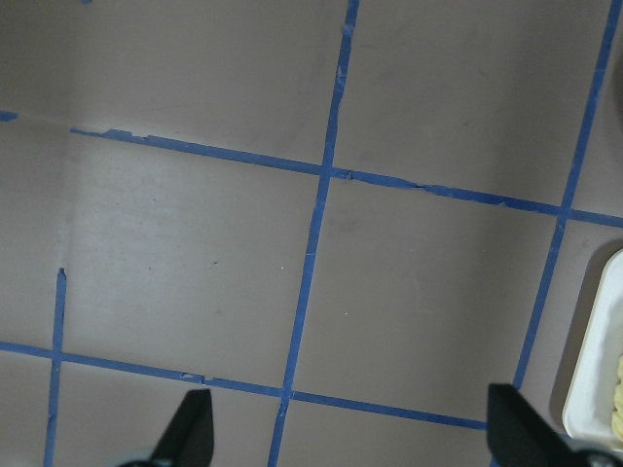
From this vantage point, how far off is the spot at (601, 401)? 18.7in
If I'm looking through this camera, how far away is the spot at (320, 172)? 17.3in
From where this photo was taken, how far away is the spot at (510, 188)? 17.3in
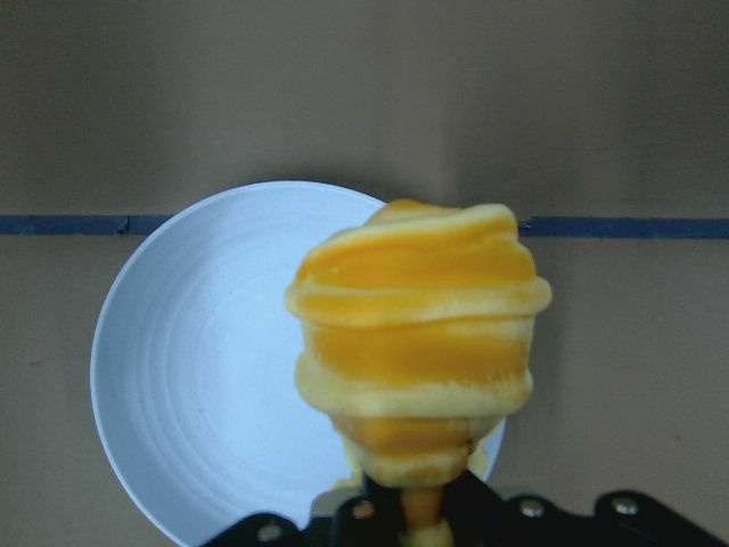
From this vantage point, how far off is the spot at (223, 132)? 10.4in
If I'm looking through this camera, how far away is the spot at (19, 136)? 10.6in
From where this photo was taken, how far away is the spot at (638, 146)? 10.2in
